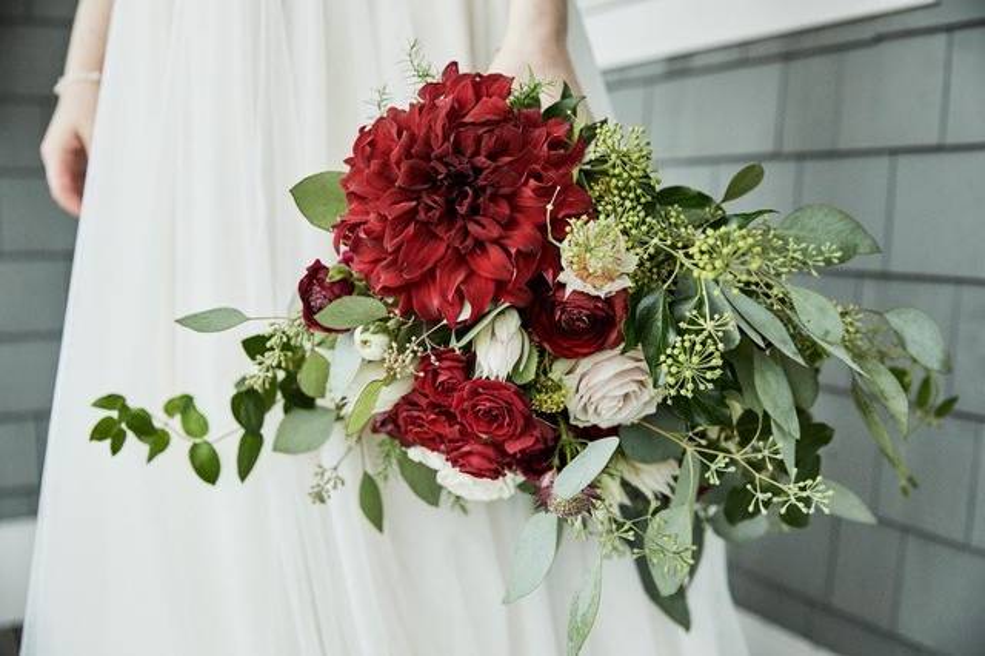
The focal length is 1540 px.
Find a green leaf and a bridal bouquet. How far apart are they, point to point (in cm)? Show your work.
Green leaf: at (777, 404), depth ≈ 98.6 cm
Bridal bouquet: at (560, 341), depth ≈ 96.5 cm
Offset across the image ≈ 14.6 cm
Depth offset = 98.6 - 96.5 = 2.1 cm
Distance = sqrt(offset across the image^2 + depth offset^2) = sqrt(14.6^2 + 2.1^2) = 14.8 cm
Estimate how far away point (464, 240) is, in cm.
93.1
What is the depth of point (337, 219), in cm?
100.7
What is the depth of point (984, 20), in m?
1.23
